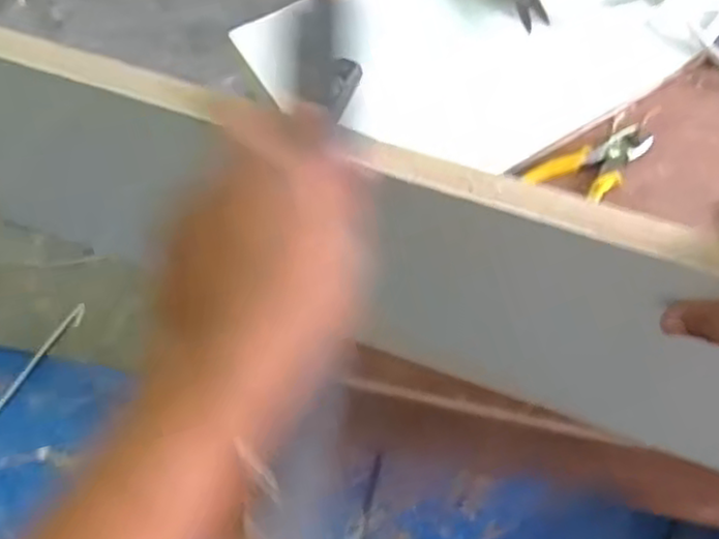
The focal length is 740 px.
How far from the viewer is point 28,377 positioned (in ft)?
5.198

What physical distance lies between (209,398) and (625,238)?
220mm

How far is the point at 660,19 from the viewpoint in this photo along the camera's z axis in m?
0.854

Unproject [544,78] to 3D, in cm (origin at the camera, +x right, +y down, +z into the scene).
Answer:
(21.5, -22.2, 83.1)

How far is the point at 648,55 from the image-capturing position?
2.766 ft

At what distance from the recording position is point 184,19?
2.176m

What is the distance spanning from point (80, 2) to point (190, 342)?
2.184 meters

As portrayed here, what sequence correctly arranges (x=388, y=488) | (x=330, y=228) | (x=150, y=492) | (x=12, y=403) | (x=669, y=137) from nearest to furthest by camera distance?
1. (x=150, y=492)
2. (x=330, y=228)
3. (x=669, y=137)
4. (x=388, y=488)
5. (x=12, y=403)

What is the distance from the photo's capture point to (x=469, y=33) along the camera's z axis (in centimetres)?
88.0

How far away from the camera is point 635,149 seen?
78.9 cm

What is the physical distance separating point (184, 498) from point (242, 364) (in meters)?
0.055

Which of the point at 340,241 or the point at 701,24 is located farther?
the point at 701,24

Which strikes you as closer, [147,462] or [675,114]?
[147,462]

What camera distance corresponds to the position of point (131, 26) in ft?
7.215

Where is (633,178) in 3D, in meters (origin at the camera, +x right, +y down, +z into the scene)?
(0.306, -0.101, 0.795)

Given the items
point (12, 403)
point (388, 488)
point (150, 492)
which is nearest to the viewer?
point (150, 492)

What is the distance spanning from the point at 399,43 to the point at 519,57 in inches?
6.05

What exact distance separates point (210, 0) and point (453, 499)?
60.42 inches

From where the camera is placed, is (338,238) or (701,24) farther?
(701,24)

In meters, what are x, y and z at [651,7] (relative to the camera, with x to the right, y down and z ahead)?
(0.358, -0.320, 0.861)

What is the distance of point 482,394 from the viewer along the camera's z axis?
704 millimetres

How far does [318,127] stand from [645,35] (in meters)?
0.619

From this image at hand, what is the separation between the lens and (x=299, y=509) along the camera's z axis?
1396 mm
